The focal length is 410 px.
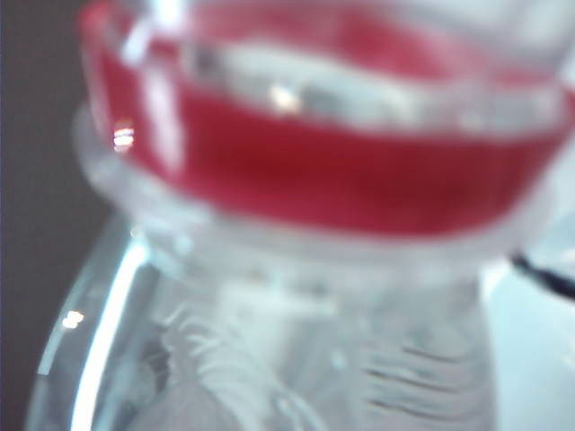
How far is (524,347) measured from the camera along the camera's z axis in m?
0.162

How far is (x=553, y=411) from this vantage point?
0.153m

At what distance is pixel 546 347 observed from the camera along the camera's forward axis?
0.154 m

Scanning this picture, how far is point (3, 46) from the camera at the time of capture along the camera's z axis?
0.334 m

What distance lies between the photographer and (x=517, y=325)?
16.4cm

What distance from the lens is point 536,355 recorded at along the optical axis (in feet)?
0.517

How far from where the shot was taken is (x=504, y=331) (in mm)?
170
